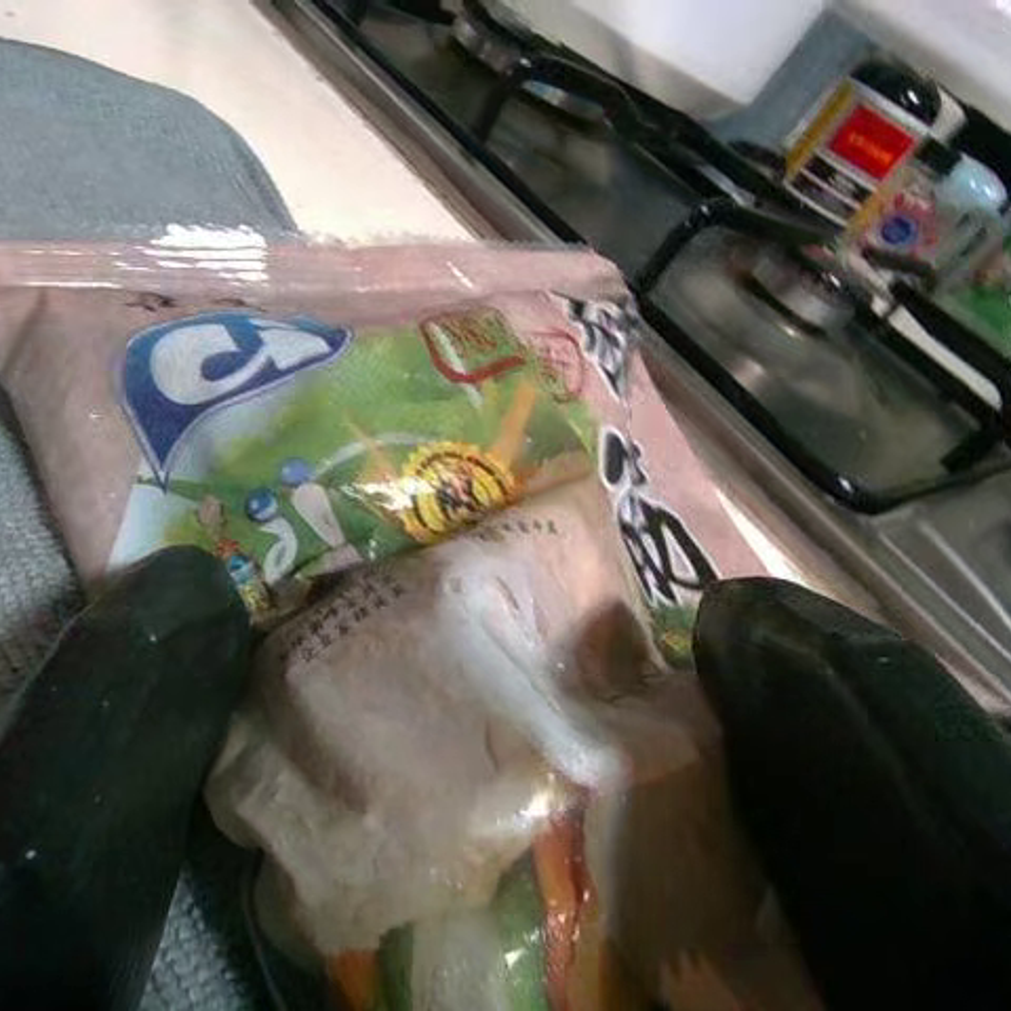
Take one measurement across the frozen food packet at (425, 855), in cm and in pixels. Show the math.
True size ≈ 4.9 cm
Edge pixels: (264, 922), (718, 734)
Apparent size = √((718 − 264)² + (922 − 734)²) = 491 px
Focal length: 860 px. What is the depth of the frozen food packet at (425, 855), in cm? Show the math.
Distance from the camera = focal length × true size / apparent size = 860 × 4.9 / 491 = 8.6 cm
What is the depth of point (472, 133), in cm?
30.2
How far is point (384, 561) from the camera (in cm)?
10.1
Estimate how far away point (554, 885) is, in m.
0.077
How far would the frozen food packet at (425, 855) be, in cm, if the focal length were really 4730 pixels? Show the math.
Distance from the camera = focal length × true size / apparent size = 4730 × 4.9 / 491 = 47.2 cm
